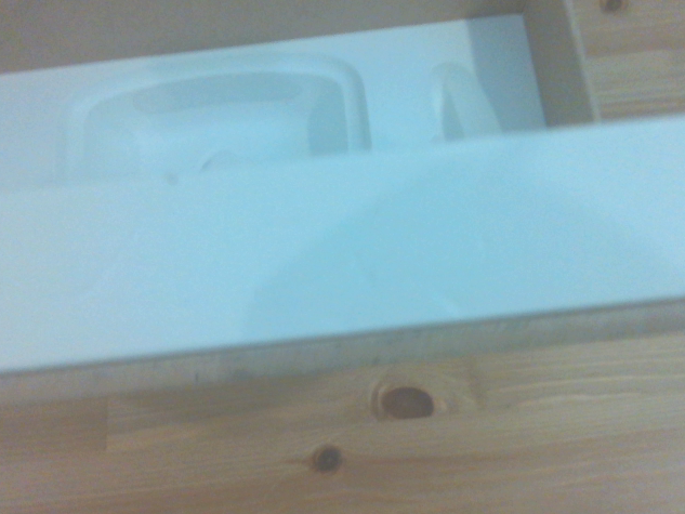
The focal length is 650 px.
| est. distance the spot at pixel (556, 442) to the spot at pixel (336, 493) (m) | 0.136 |
| camera depth of the pale moulded insert at (222, 107) (m) | 0.449 |
| the spot at pixel (336, 493) observed depth (m) | 0.388 |
| the pale moulded insert at (222, 107) distance from the spot at pixel (448, 484) (m) | 0.284 |
| the spot at pixel (448, 484) depth (from camera) (m) | 0.388 |
